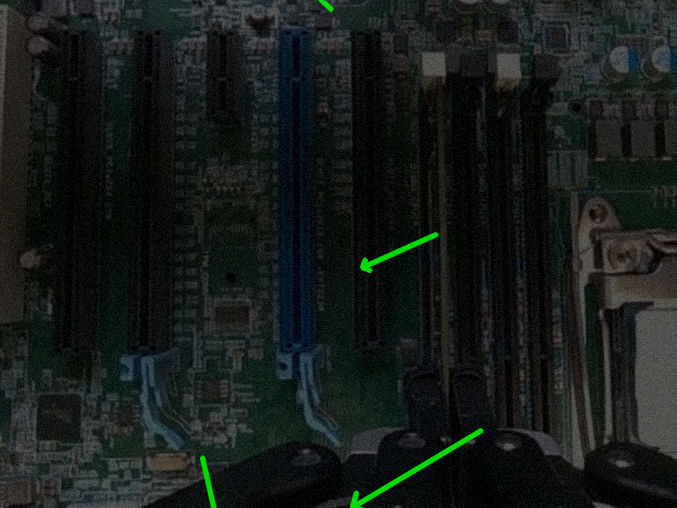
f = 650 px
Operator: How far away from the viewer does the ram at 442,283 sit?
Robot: It's about 18.3 centimetres away.
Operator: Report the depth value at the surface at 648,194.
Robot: It's about 18.7 centimetres away.
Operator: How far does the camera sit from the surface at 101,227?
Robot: Roughly 19.1 centimetres from the viewpoint.
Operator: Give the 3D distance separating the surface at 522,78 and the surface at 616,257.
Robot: It comes to 5.9 centimetres.
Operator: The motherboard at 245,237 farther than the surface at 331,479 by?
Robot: 8.6 centimetres.
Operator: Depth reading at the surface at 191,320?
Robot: Looks like 19.1 centimetres.
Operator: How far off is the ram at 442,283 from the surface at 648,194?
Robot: My estimate is 6.8 centimetres.
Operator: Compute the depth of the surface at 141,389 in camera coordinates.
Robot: Looks like 19.1 centimetres.
